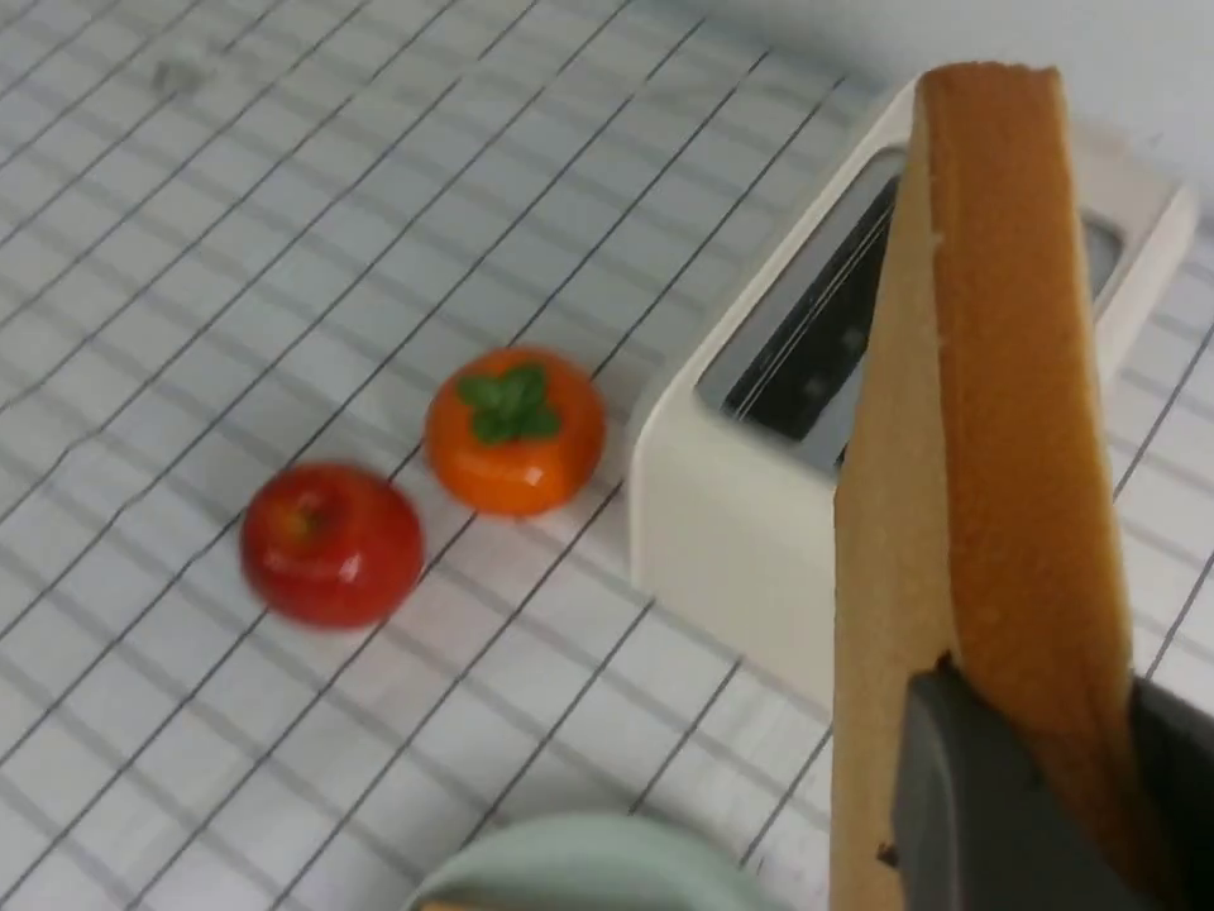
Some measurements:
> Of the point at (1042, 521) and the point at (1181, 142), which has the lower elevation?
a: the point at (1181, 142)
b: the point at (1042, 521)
a: the point at (1181, 142)
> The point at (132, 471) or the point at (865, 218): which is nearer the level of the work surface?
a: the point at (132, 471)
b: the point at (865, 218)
a: the point at (132, 471)
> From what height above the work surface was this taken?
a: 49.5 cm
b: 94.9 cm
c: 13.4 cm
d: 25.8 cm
a: 49.5 cm
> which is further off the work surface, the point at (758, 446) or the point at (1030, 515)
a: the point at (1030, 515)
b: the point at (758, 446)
a: the point at (1030, 515)
